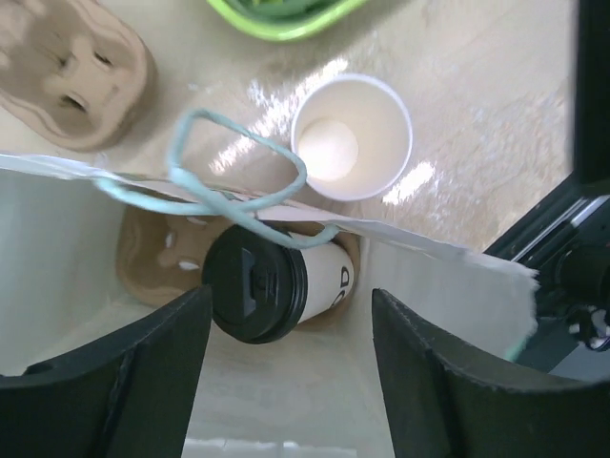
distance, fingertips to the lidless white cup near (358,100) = 20.5 cm
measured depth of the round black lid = 25.7 cm
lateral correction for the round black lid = left
